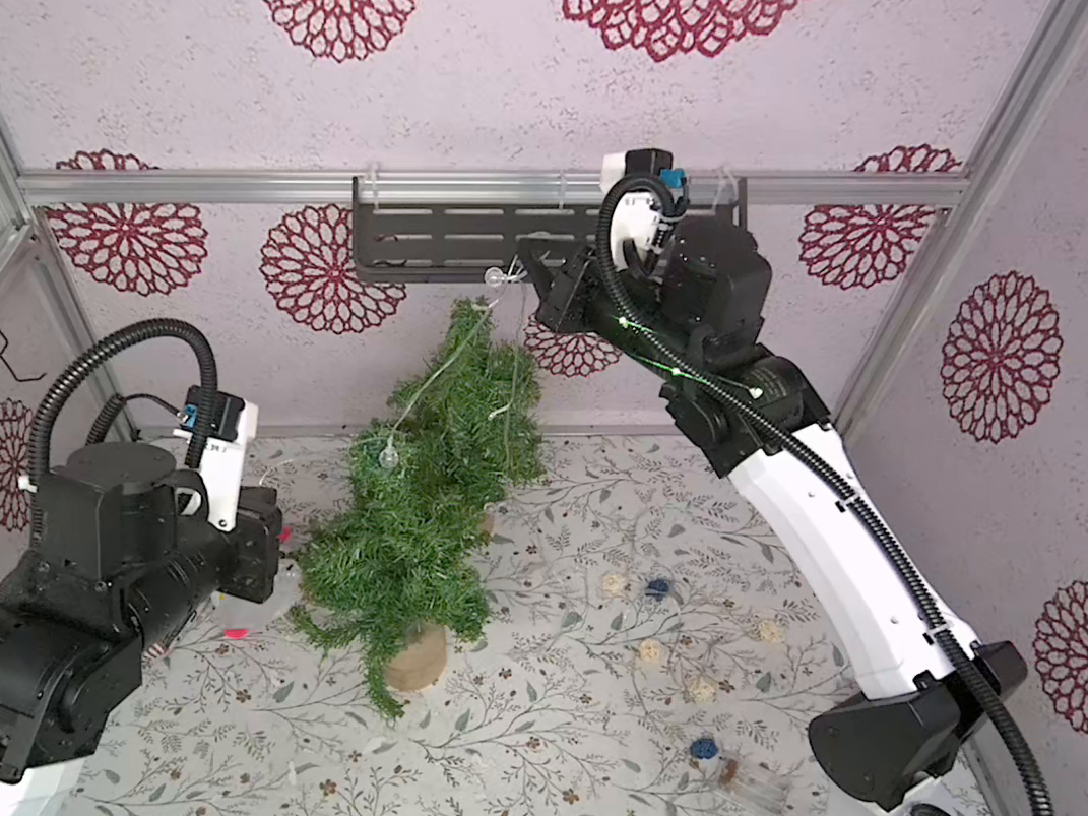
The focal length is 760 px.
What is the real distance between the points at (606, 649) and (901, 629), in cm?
53.4
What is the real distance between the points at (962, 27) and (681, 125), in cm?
30.2
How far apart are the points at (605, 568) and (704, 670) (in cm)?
18.9
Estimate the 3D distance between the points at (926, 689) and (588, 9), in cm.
74.4
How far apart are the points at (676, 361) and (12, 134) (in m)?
0.84
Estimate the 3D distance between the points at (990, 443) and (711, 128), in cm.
52.7
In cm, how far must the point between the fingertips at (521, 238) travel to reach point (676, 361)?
19.5
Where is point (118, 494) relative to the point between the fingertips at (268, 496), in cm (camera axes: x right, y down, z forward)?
-2.6, 0.1, -22.1
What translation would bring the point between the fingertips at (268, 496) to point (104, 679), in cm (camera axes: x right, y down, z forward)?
-3.1, 9.8, -22.7
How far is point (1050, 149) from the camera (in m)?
0.86
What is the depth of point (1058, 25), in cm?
80.2
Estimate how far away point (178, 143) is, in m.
0.92
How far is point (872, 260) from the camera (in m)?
1.05
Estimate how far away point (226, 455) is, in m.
0.52
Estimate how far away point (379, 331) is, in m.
1.14
